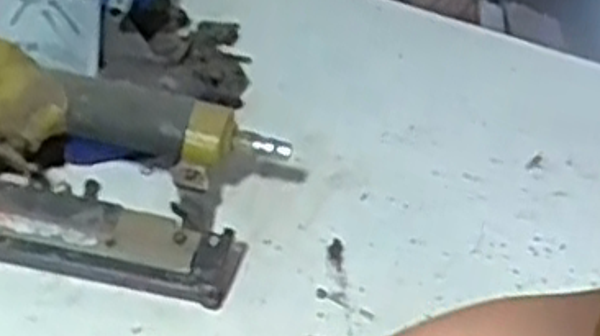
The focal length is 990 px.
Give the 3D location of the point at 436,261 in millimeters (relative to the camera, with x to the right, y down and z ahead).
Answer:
(83, 57, 598)

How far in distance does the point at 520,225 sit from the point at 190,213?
0.683ft

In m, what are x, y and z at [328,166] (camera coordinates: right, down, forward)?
(0.019, -0.001, 0.661)

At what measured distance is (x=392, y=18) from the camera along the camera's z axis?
2.784 ft

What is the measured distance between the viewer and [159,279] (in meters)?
0.544

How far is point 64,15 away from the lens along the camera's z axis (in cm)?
68.7

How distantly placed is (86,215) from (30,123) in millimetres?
68

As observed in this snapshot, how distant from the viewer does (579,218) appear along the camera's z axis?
0.638 m

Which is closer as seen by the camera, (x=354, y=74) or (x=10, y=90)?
(x=10, y=90)

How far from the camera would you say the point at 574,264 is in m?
0.603

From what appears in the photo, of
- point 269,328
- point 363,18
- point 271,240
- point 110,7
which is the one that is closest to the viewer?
point 269,328

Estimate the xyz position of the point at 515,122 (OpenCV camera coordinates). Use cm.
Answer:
(15.7, -3.4, 71.6)

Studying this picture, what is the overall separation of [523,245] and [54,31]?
336 mm

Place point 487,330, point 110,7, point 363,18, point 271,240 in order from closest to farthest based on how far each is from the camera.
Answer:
point 487,330 → point 271,240 → point 110,7 → point 363,18

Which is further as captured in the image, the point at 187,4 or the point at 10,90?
the point at 187,4

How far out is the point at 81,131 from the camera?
0.600m

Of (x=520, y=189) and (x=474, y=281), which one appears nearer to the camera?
(x=474, y=281)

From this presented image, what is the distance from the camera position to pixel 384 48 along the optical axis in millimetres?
854

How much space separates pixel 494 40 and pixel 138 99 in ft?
1.072

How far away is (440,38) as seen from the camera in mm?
818

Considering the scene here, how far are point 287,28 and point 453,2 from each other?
3.567ft

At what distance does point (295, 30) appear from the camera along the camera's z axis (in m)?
0.884

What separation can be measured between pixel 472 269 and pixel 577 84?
0.222 meters
